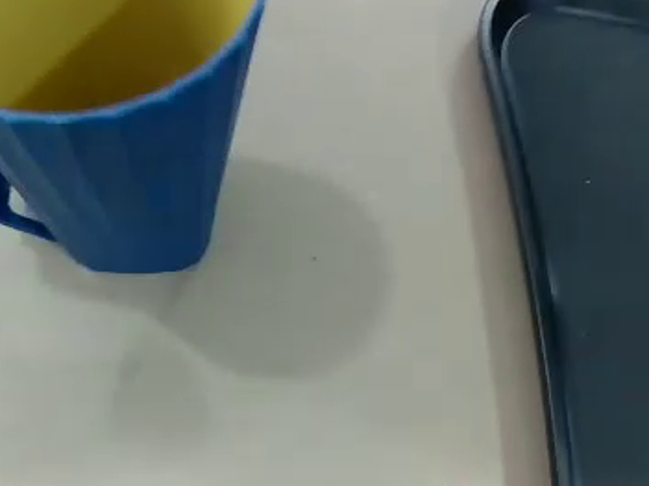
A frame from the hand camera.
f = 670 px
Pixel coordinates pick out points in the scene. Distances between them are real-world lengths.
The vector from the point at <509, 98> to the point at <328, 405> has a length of 15.1cm.
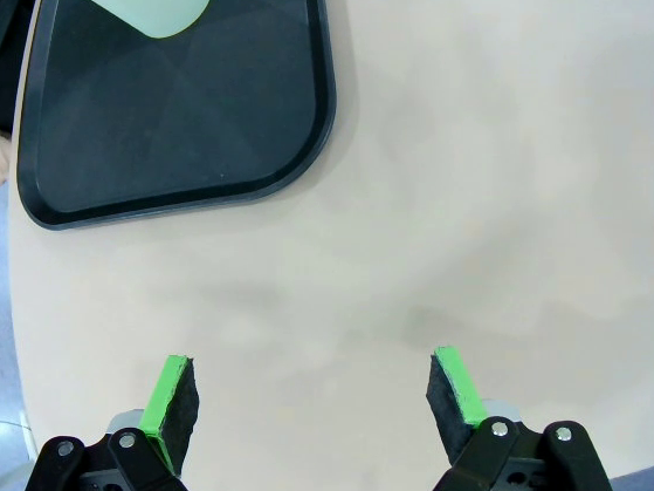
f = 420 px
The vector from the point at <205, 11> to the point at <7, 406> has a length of 191.8cm.
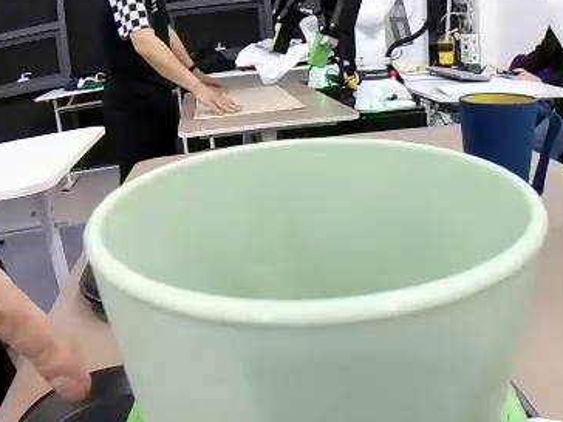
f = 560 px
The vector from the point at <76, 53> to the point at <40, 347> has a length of 463.1cm.
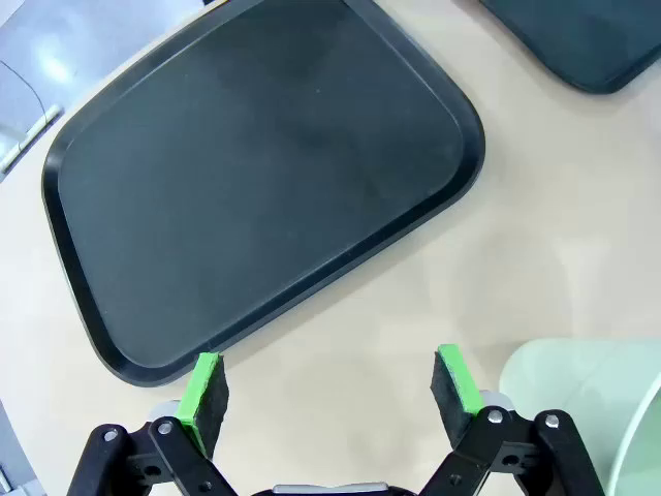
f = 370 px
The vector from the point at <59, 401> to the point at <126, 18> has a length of 191.6cm.
